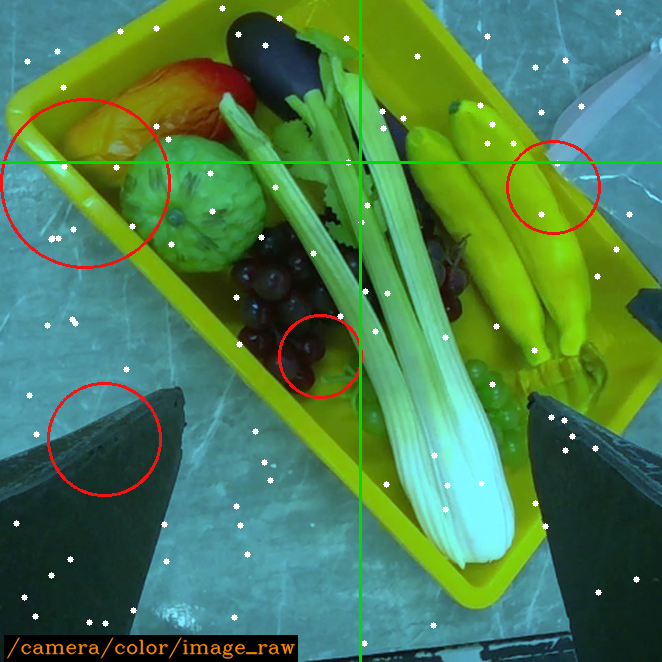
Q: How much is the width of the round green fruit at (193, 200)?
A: 70 mm, roughly.
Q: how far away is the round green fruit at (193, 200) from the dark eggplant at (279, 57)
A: About 121 mm, straight-line.
